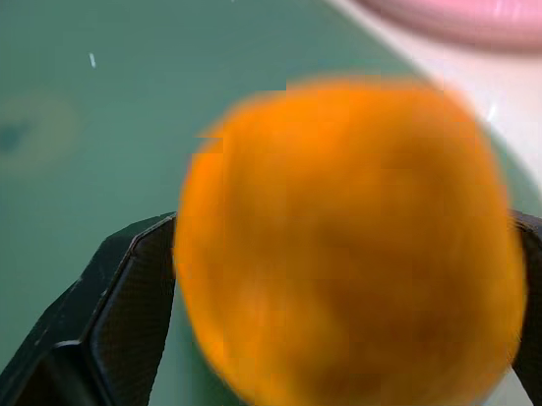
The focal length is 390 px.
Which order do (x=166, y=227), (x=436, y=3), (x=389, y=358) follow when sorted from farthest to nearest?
1. (x=436, y=3)
2. (x=166, y=227)
3. (x=389, y=358)

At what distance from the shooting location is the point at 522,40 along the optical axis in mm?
173

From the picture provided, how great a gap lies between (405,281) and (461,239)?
0.039ft

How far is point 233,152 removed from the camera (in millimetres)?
73

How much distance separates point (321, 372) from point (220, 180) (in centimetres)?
3.8

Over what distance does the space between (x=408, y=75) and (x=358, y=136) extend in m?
0.119

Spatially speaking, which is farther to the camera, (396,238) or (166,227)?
(166,227)

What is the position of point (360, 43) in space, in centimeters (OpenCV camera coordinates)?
(4.2, -7.4, 17.8)

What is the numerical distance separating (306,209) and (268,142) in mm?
14

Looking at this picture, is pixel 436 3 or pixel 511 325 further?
pixel 436 3

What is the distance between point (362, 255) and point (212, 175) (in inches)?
1.26

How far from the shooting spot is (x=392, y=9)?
0.190 meters

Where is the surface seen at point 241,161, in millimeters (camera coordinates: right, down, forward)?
(-5, -8, 71)

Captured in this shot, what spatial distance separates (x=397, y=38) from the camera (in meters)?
0.180

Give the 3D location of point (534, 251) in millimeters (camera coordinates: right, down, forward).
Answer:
(49, 9, 70)

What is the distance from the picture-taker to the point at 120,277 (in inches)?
2.66

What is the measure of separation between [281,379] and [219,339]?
0.013 metres

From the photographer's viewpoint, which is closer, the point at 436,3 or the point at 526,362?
the point at 526,362

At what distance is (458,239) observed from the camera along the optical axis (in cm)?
6.3

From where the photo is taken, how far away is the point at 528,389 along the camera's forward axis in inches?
2.82

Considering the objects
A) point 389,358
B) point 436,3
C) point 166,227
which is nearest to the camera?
point 389,358

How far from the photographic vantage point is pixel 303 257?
66mm

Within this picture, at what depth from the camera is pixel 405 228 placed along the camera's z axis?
0.063 meters
